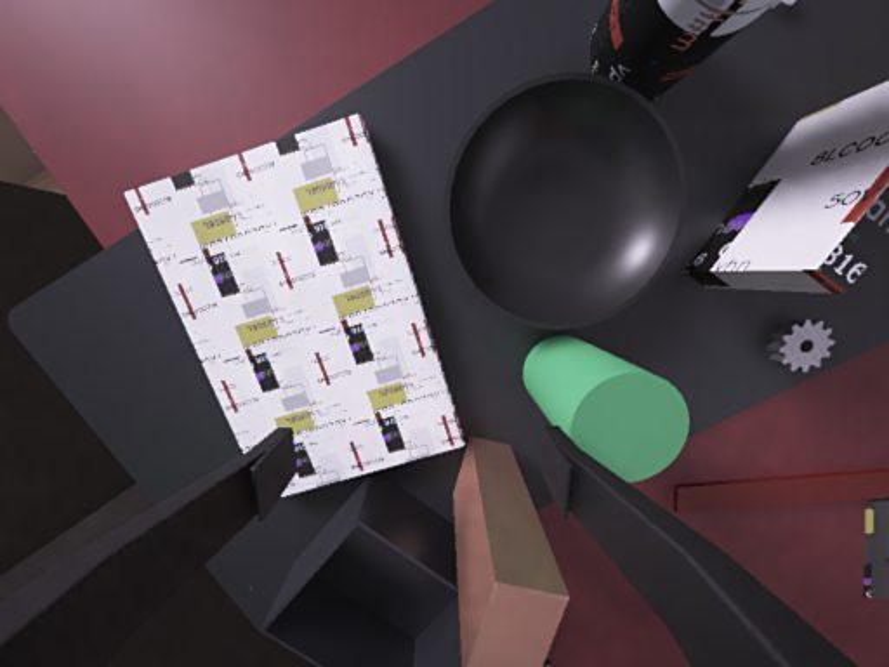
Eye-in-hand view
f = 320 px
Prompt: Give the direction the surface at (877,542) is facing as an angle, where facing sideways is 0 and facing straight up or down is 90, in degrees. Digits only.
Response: 73

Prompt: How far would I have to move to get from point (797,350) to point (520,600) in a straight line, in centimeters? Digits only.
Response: 22.6

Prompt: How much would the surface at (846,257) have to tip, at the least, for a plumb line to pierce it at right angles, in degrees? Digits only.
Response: 0

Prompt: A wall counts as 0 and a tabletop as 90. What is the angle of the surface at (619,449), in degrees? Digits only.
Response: 90

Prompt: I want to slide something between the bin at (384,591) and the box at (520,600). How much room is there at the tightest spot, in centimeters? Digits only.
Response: 1.9

